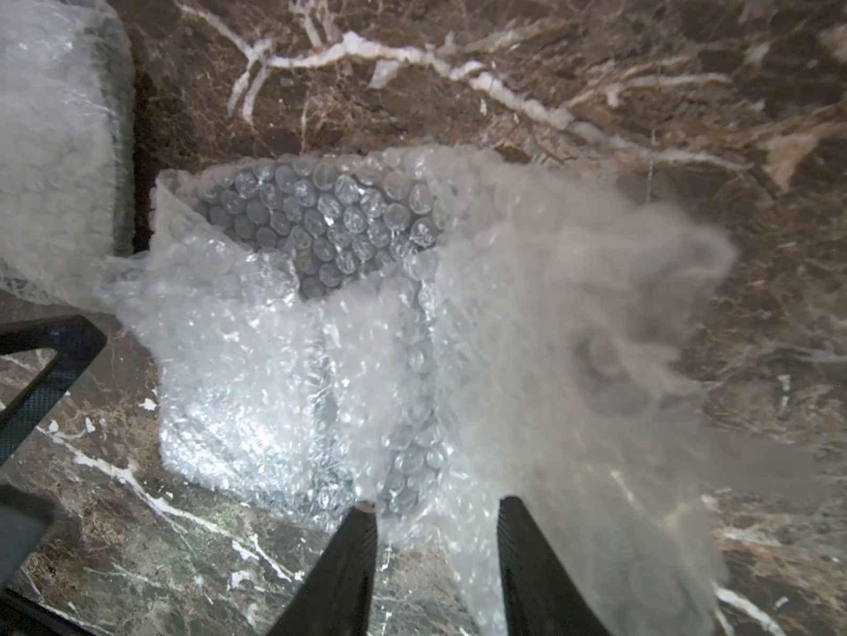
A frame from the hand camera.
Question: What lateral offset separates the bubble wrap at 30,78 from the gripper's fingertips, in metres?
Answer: 0.168 left

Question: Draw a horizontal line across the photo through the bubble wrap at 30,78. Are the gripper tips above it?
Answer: no

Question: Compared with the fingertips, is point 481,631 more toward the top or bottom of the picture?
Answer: bottom

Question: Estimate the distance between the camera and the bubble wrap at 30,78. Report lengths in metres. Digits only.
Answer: 0.146

